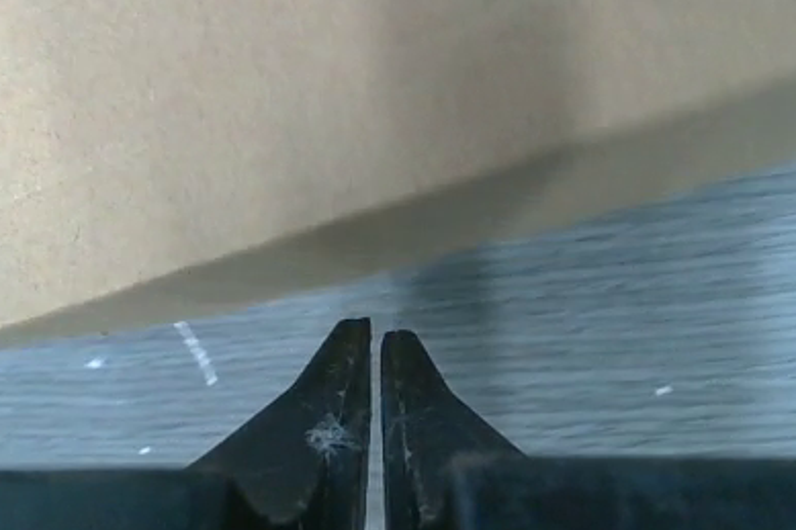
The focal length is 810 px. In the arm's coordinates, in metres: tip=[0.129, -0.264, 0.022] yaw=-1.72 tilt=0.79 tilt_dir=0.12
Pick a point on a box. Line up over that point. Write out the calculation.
Box: at (158, 37)
Where the gripper would land: (386, 320)
Error right in the picture ≈ -0.012 m
Error up in the picture ≈ 0.049 m
Picture right, in the arm's axes = (cos(yaw), sin(yaw)) = (cos(-1.72), sin(-1.72)) = (-0.149, -0.989)
Picture up, in the arm's axes = (-sin(yaw), cos(yaw)) = (0.989, -0.149)
Move = error right × picture right + error up × picture up = -0.012 × (-0.149, -0.989) + 0.049 × (0.989, -0.149) = (0.050, 0.005) m
Target = tip + move = (0.129, -0.264) + (0.050, 0.005) = (0.179, -0.259) m
Distance to move = √(0.050² + 0.005²) = 0.050 m
Lined up before moving (within 0.02 m)? 0.050 ≥ 0.02, so no
